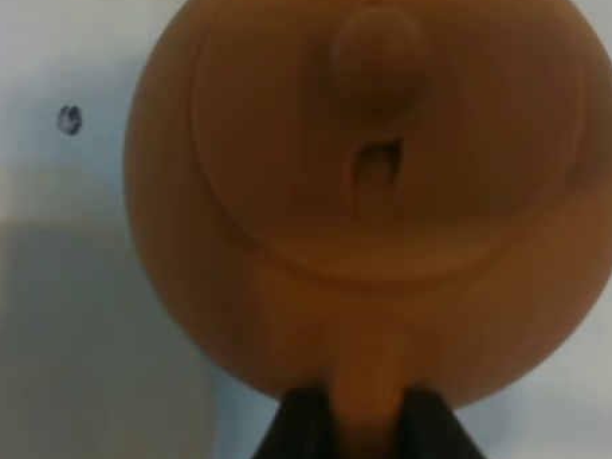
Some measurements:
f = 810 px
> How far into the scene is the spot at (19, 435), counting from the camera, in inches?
9.7 inches, roughly.
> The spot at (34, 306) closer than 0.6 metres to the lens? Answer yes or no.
yes
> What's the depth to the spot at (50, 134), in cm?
Somewhere near 25.2 centimetres.
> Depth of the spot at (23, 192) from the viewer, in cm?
25.2 centimetres or so.
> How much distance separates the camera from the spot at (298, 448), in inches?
3.3 inches from the camera.
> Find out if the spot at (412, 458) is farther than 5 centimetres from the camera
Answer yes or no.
yes
